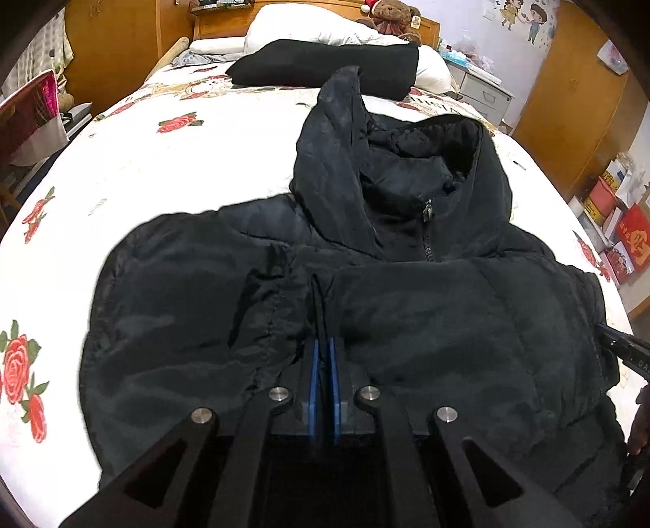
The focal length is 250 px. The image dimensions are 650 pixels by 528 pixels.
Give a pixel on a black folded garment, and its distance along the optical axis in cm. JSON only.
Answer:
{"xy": [325, 68], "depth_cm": 48.7}

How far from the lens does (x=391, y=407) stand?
0.222ft

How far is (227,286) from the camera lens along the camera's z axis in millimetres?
121

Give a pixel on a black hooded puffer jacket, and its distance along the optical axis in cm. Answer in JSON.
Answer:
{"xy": [406, 317], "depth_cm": 11.5}

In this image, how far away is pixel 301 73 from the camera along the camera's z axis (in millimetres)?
490

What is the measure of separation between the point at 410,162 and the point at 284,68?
508mm

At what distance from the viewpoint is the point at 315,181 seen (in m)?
0.195

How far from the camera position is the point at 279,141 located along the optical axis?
32.2 cm

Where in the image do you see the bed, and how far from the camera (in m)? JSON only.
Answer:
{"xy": [170, 171], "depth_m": 0.265}

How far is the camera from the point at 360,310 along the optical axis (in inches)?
4.72

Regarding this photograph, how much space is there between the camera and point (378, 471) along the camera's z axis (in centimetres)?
4.7

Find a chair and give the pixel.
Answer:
(29,118)

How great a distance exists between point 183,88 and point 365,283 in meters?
0.858

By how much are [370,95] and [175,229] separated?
0.678m

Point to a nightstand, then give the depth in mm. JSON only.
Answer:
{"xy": [483, 94], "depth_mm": 864}

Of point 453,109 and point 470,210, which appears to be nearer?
point 470,210

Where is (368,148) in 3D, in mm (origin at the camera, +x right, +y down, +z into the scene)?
(49, -136, 232)

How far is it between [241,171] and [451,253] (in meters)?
0.246

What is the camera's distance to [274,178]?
0.268 meters

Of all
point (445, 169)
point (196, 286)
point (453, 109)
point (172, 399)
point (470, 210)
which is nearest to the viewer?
point (172, 399)

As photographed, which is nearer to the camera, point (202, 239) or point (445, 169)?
point (202, 239)

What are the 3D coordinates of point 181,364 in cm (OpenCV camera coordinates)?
(-6.5, 4.1, 9.9)
